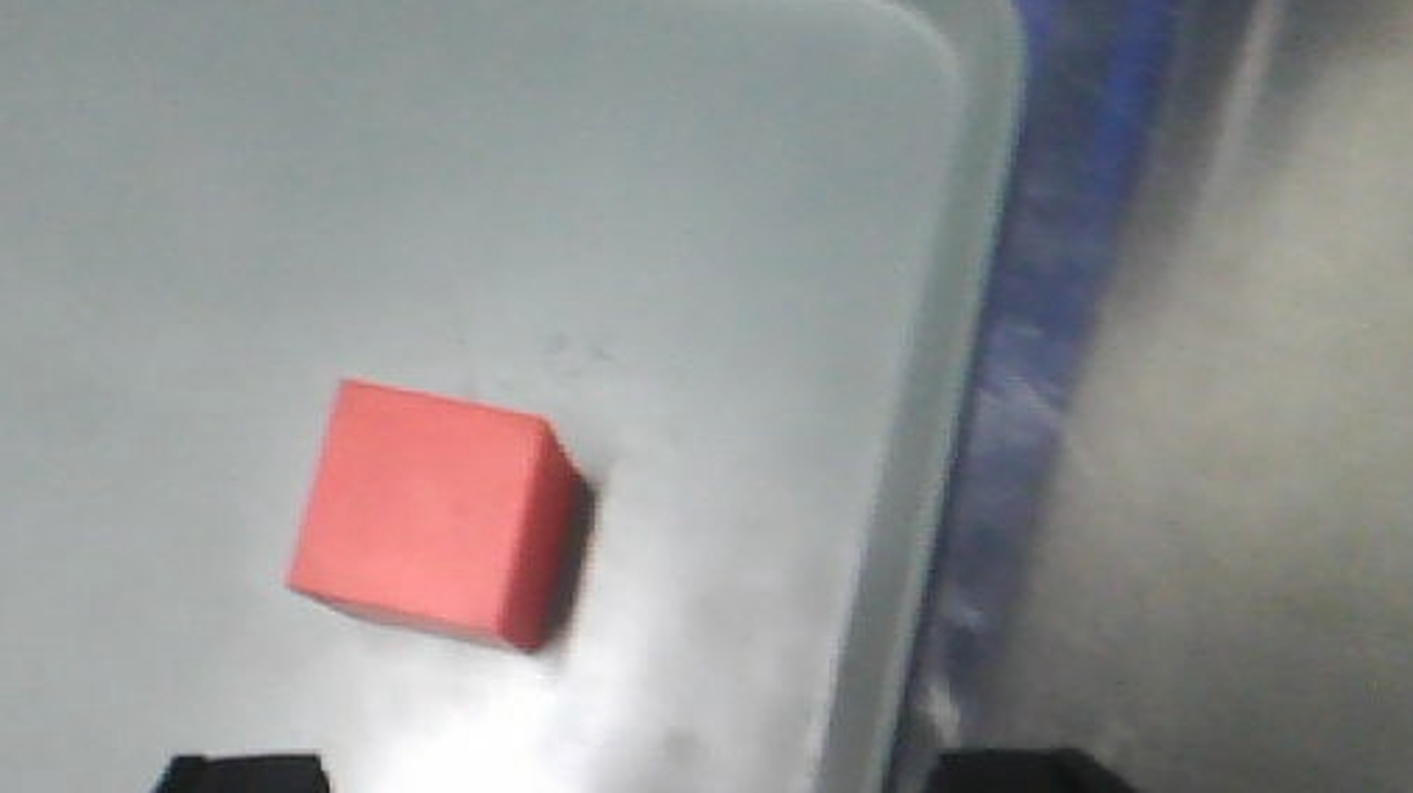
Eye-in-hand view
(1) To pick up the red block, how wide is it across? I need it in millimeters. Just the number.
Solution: 36
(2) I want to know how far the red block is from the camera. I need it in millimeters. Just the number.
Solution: 214
